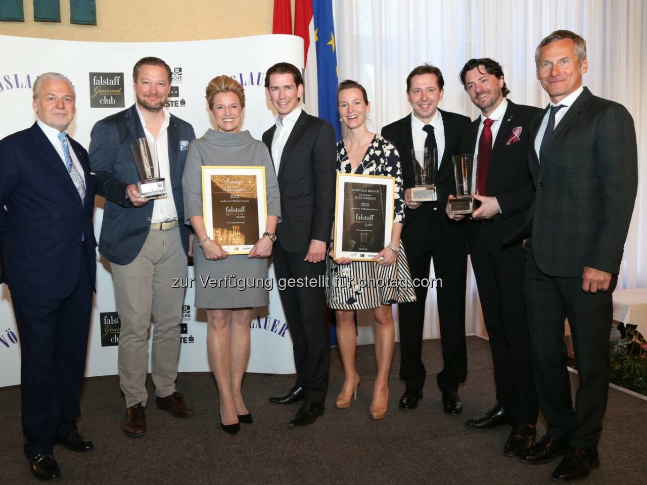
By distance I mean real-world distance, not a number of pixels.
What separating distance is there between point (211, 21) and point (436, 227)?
9.75ft

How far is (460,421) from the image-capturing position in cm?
310

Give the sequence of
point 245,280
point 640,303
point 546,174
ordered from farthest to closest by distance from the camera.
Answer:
point 640,303, point 245,280, point 546,174

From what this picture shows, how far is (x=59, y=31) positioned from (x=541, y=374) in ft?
14.2

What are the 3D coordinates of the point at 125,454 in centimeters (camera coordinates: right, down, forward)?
(-98, 105, 270)

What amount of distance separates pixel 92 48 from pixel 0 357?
7.32 ft

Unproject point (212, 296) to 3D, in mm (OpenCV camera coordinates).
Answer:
(-574, 281, 2835)

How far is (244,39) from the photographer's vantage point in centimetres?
388

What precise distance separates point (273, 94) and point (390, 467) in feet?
6.55

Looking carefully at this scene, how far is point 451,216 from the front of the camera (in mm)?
2741

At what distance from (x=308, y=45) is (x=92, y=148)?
8.04ft

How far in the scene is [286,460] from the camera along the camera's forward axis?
261 centimetres

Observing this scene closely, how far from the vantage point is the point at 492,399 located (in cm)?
345

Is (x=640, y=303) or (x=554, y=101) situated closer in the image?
(x=554, y=101)

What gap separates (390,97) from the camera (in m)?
5.19

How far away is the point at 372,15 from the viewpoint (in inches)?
200

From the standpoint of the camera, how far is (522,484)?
2364mm

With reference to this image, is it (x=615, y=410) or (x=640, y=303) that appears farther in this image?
(x=640, y=303)

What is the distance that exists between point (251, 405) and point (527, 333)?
1691 mm

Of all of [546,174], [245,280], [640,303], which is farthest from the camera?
[640,303]

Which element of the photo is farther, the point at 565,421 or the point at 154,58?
the point at 154,58

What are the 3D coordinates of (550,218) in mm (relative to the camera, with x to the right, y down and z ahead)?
(984, -104, 2403)

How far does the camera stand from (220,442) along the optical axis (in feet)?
9.27
